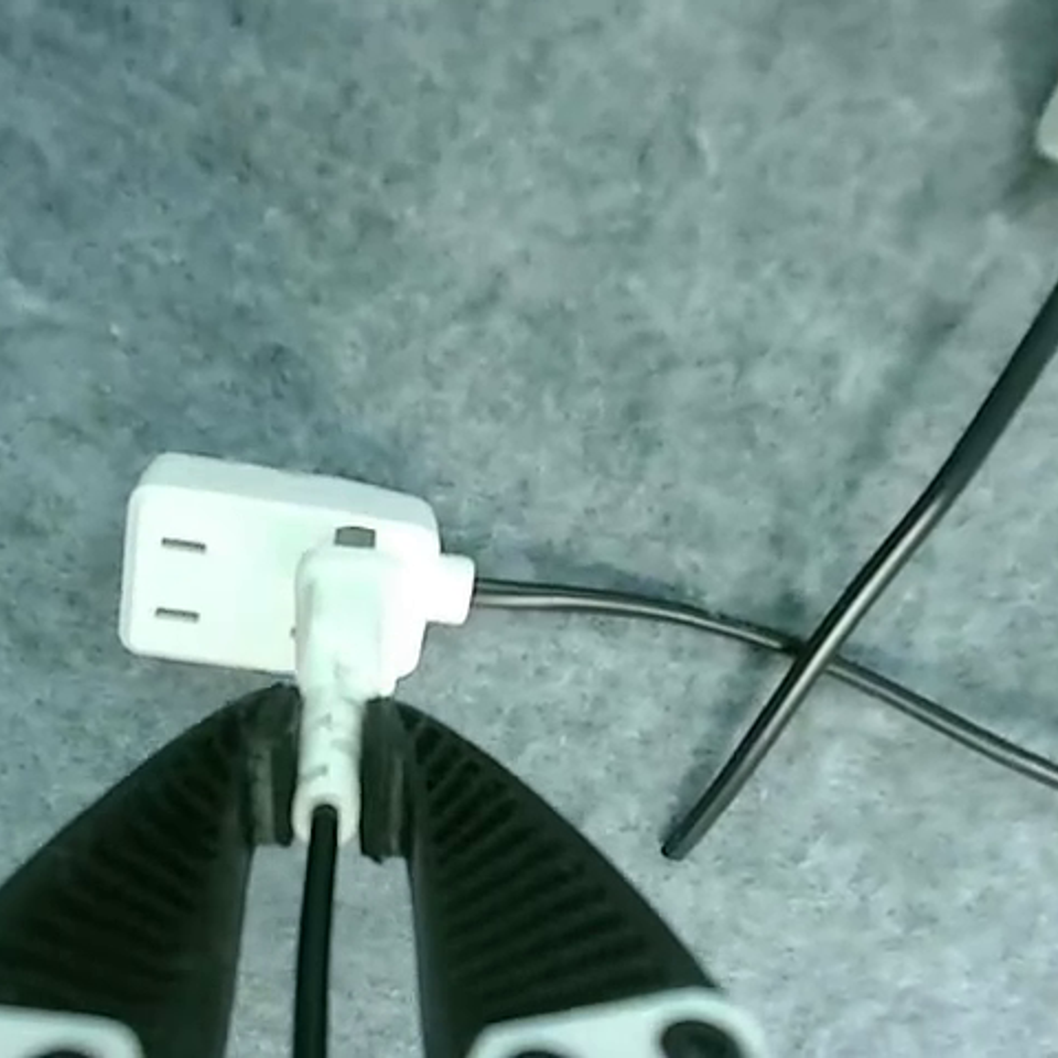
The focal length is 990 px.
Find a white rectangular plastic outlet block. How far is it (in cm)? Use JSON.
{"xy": [223, 530], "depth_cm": 14.9}
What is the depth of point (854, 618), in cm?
16.6
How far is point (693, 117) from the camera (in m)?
0.143
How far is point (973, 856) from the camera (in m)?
0.194
